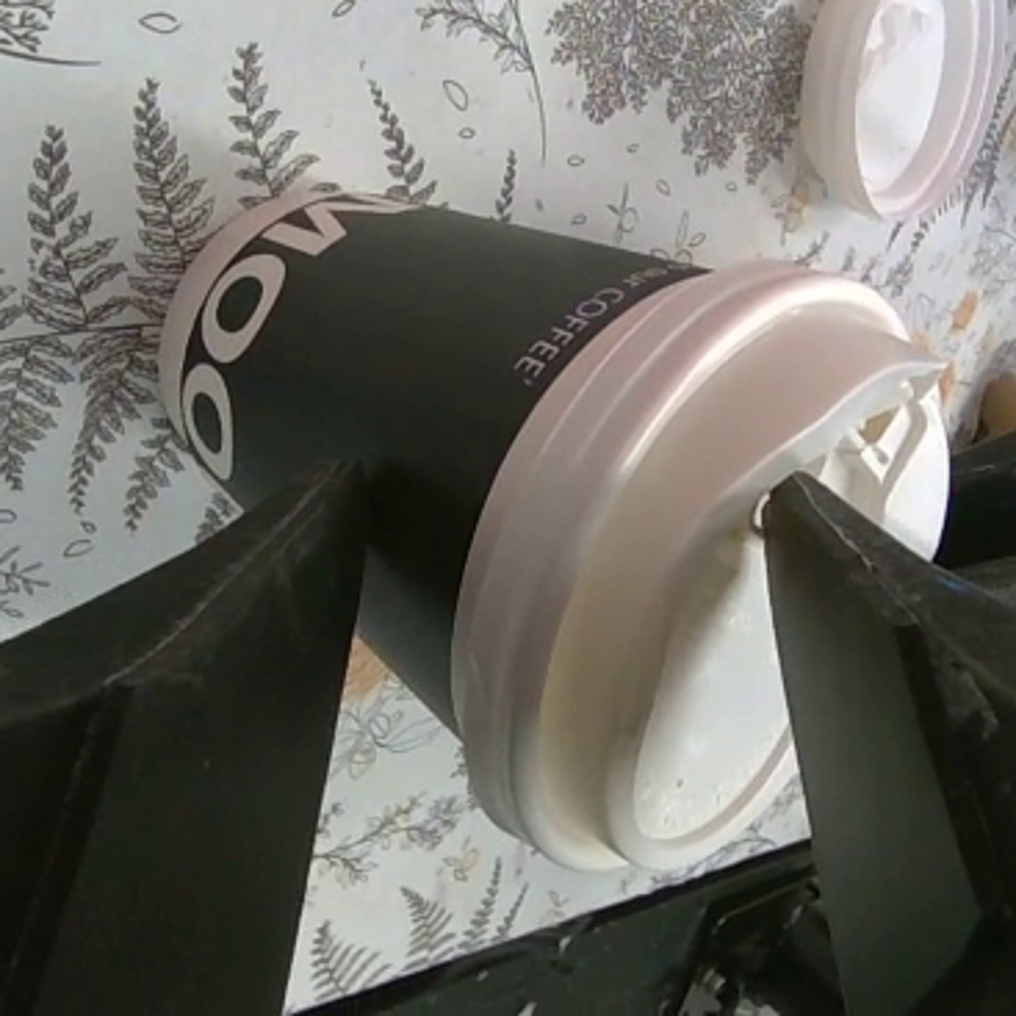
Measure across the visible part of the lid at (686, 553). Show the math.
Real size ≈ 8.2 cm
Edges: (513, 829), (857, 283)
Size in pixels = √((857 - 513)² + (829 - 283)²) = 645 px
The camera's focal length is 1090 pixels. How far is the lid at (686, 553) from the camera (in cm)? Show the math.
Depth = focal length × real size / size in pixels = 1090 × 8.2 / 645 = 13.9 cm
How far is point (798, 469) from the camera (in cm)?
13.3
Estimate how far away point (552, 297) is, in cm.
14.6
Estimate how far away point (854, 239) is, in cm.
38.8
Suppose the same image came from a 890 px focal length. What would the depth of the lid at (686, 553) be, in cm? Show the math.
Depth = focal length × real size / size in pixels = 890 × 8.2 / 645 = 11.3 cm
